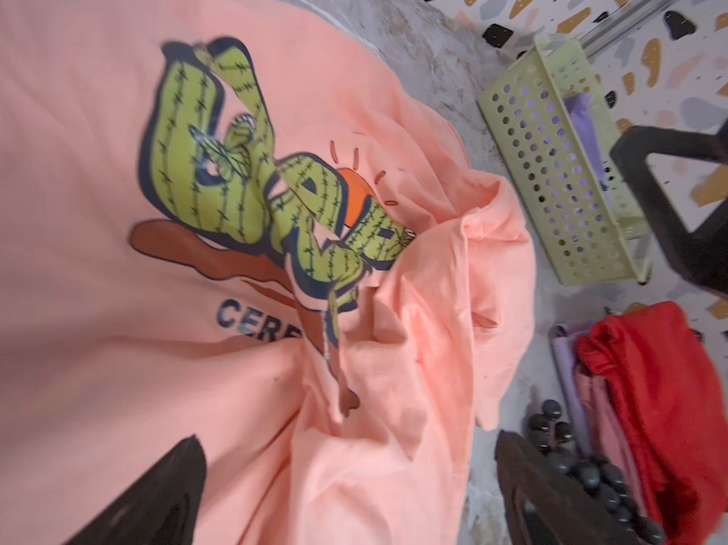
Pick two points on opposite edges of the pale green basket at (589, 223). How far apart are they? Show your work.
True size ≈ 27.0 cm
Edge pixels: (522, 56), (624, 279)
Size in the image = √((624 - 522)² + (279 - 56)²) = 245 px
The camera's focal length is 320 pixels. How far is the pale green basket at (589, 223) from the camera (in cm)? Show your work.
Depth = focal length · true size / size in the image = 320 · 27.0 / 245 = 35.3 cm
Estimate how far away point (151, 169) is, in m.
0.164
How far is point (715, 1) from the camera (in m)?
0.456
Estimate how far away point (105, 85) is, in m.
0.174
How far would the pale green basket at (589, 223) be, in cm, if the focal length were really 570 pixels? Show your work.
Depth = focal length · true size / size in the image = 570 · 27.0 / 245 = 62.8 cm
